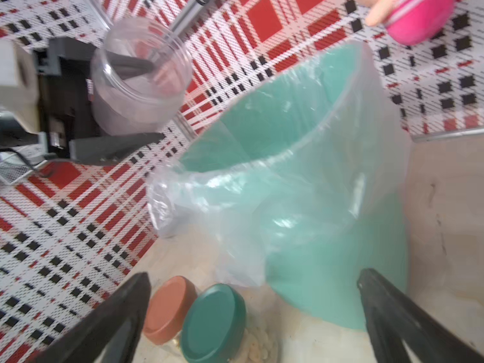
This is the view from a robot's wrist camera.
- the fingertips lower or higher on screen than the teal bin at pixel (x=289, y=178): lower
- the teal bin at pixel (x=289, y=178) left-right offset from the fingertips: right 0.022m
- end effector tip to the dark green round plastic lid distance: 0.200m
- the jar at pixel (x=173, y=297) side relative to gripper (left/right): left
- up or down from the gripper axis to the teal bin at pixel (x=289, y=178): up
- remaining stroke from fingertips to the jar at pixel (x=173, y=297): 0.141m
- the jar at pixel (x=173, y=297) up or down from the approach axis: down
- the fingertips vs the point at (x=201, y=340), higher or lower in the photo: higher
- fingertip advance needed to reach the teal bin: 0.054m
